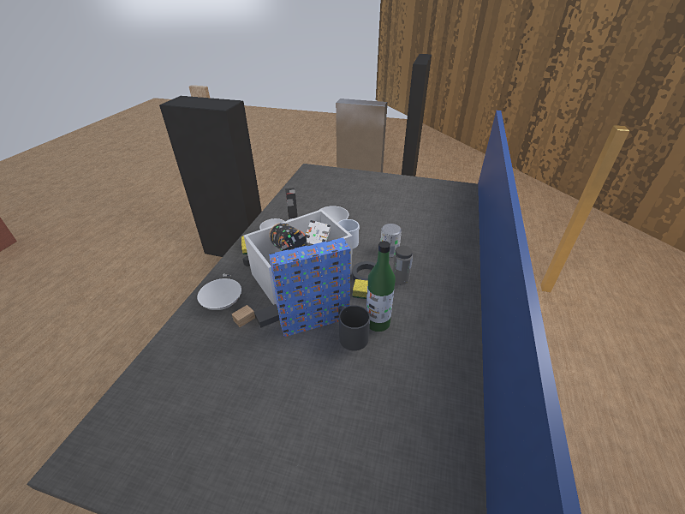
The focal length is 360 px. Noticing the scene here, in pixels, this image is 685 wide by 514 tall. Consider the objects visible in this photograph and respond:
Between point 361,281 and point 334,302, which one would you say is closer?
point 334,302

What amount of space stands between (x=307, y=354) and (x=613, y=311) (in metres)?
2.24

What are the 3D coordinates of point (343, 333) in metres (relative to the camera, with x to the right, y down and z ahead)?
(0.004, 0.215, 1.015)

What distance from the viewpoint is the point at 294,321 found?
1059 millimetres

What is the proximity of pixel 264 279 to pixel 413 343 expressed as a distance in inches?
19.94

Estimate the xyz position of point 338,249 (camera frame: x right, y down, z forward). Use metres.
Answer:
(-0.010, -0.019, 0.963)

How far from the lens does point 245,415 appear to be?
89.5cm

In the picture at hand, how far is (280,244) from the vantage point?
1.13m

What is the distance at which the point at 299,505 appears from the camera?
2.438ft

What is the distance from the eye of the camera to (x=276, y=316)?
112.0 cm

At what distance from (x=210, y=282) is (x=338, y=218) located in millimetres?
613

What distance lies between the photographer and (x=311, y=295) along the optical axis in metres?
1.02

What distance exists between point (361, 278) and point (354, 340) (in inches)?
11.21

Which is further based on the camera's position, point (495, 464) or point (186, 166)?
point (186, 166)

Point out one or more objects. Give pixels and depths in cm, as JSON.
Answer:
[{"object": "block", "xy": [243, 315], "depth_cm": 110.9}, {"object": "bowl", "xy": [219, 294], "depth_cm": 122.1}, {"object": "box", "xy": [311, 284], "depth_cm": 99.5}, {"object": "bottle", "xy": [380, 290], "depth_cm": 99.2}]

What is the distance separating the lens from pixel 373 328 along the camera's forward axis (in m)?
1.09

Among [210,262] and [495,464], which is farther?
[210,262]

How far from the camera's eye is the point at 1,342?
84.54 inches
